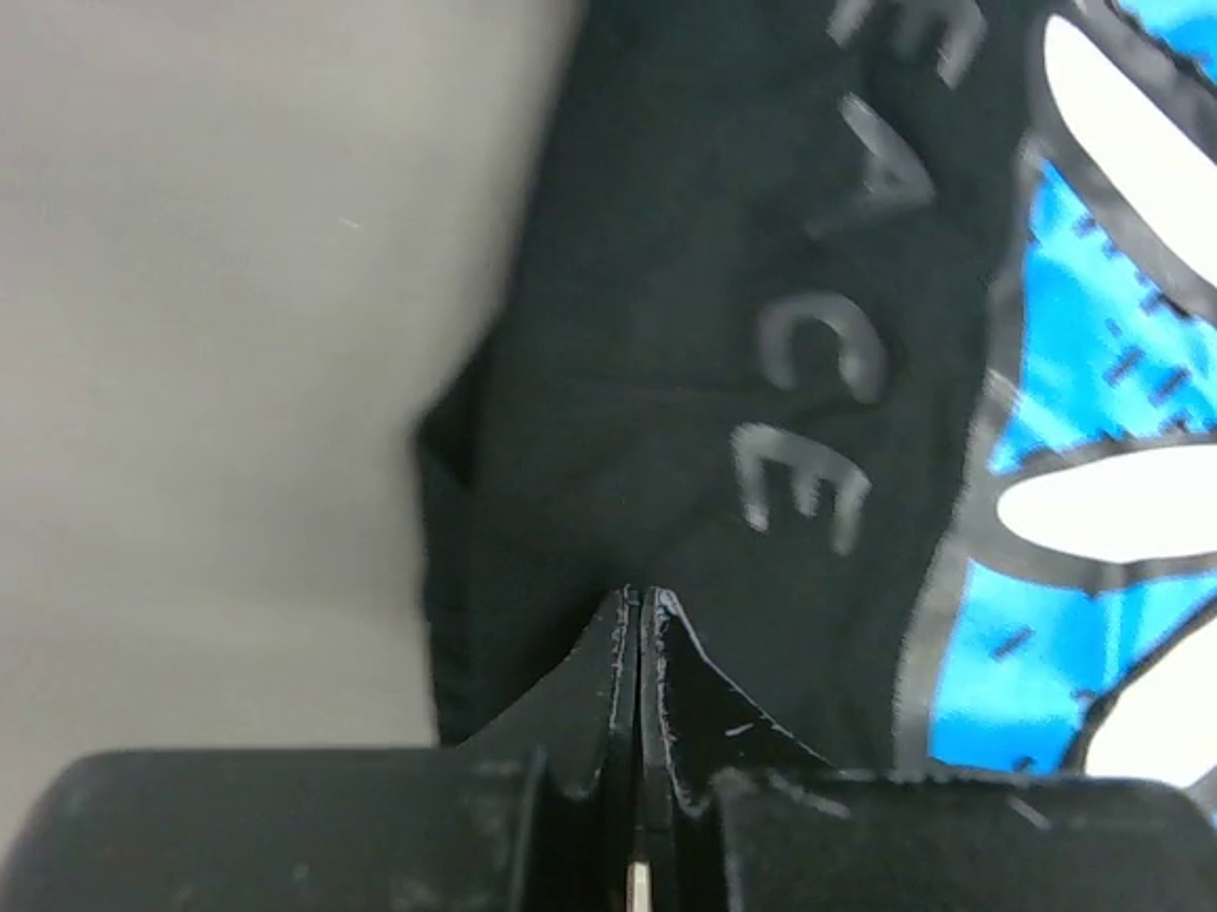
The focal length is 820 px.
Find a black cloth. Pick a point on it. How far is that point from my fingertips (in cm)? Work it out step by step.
Where the fingertips would meet: at (640, 611), depth ≈ 14.9 cm
Black cloth: at (700, 146), depth ≈ 15.3 cm
Forward = object depth - fingertip depth = 15.3 - 14.9 = 0.4 cm
Right of the fingertips ≈ 1.1 cm
Down from the fingertips ≈ -8.7 cm
Total distance = √(forward² + right² + down²) = √(0.4² + 1.1² + (-8.7)²) = 8.8 cm
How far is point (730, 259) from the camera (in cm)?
15.5
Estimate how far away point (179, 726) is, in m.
0.176
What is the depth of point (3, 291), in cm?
16.0
